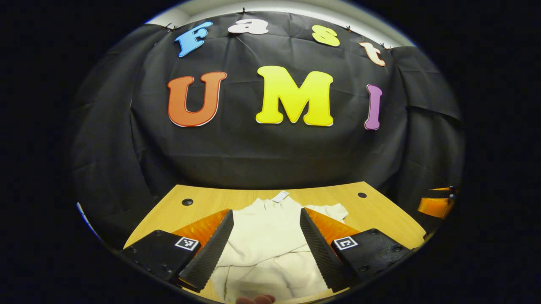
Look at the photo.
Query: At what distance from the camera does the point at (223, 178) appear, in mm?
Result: 613 mm
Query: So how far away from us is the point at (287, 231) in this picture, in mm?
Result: 333 mm
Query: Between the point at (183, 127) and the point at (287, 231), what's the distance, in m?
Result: 0.629 m
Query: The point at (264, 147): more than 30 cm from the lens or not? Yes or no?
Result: yes
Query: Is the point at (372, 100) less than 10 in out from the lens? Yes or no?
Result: no
